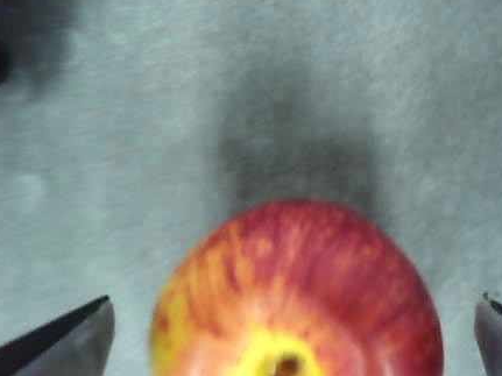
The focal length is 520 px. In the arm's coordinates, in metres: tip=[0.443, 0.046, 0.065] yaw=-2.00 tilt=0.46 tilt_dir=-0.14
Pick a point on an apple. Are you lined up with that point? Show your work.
Apple: pixel (298, 339)
Going straight down, the gripper lands at: (301, 310)
Gap right in the picture: about 0.003 m
Gap up in the picture: about -0.004 m
Picture right, in the arm's axes = (cos(yaw), sin(yaw)) = (cos(-2.00), sin(-2.00)) = (-0.416, -0.909)
Picture up, in the arm's axes = (-sin(yaw), cos(yaw)) = (0.909, -0.416)
Move = gap right * picture right + gap up * picture up = 0.003 * (-0.416, -0.909) + (-0.004) * (0.909, -0.416) = (-0.005, -0.001) m
Target = tip + move = (0.443, 0.046) + (-0.005, -0.001) = (0.438, 0.045) m
Distance to move = sqrt((-0.005)^2 + (-0.001)^2) = 0.005 m
Lined up (within 0.02 m)? 0.005 < 0.02, so yes
